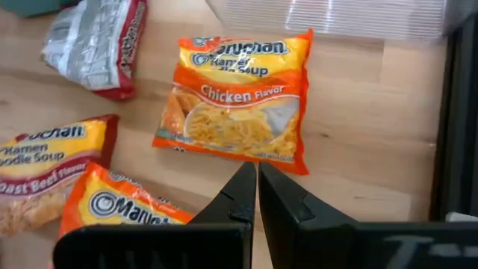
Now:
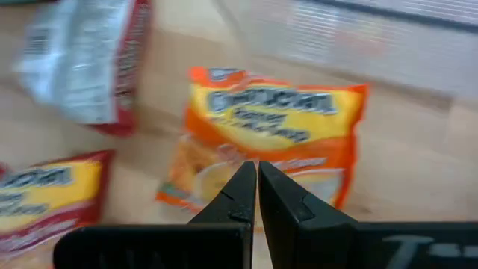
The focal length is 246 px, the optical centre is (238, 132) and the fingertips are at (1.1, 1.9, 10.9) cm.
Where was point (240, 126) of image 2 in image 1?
[216, 71]
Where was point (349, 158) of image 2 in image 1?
[302, 87]
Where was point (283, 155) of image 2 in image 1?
[249, 88]
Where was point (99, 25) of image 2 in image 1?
[106, 16]
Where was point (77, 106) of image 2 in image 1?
[89, 74]
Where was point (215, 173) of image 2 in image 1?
[198, 113]
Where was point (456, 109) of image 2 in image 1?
[386, 50]
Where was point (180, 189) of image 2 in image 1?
[172, 131]
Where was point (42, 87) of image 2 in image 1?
[61, 63]
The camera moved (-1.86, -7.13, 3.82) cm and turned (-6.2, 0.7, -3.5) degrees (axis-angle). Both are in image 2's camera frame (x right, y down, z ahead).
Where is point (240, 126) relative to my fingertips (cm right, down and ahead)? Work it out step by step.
Same point in image 1: (216, 71)
Lens distortion: small
Without the rotation = (216, 71) rotated by (6.2, -0.7, 3.5) degrees = (217, 40)
Disparity in y = 40 − 126 = -86 px
Pixels from centre = 40 − 132 = -92 px
Depth = (focal length × move down − pixels from centre × move ahead) ÷ disparity = (246 × (-7.13) − (-92) × 3.82) ÷ (-86) = (-1753.98 − (-351.44)) ÷ (-86) = -1402.54 ÷ (-86) = 16.3 cm
Right of the camera = (x − centre x) × depth ÷ focal length = (240 − 238) × 16.3 ÷ 246 = 0.1 cm
Down from the camera = (y − centre y) × depth ÷ focal length = (126 − 132) × 16.3 ÷ 246 = -0.4 cm
Offset = (right, down, depth) − fingertips = (0.1, -0.4, 16.3) − (1.1, 1.9, 10.9) = (-1.0, -2.3, 5.4) cm
Between the fingers? no
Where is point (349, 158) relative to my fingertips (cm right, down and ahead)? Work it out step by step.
Same point in image 1: (302, 87)
Lens distortion: small
Without the rotation = (302, 87) rotated by (6.2, -0.7, 3.5) degrees = (304, 63)
Disparity in y = 63 − 158 = -95 px
Pixels from centre = 63 − 132 = -69 px
Depth = (focal length × move down − pixels from centre × move ahead) ÷ disparity = (246 × (-7.13) − (-69) × 3.82) ÷ (-95) = (-1753.98 − (-263.58)) ÷ (-95) = -1490.4 ÷ (-95) = 15.7 cm
Right of the camera = (x − centre x) × depth ÷ focal length = (349 − 238) × 15.7 ÷ 246 = 7.1 cm
Down from the camera = (y − centre y) × depth ÷ focal length = (158 − 132) × 15.7 ÷ 246 = 1.7 cm
Offset = (right, down, depth) − fingertips = (7.1, 1.7, 15.7) − (1.1, 1.9, 10.9) = (6.0, -0.2, 4.8) cm
Between the fingers? no
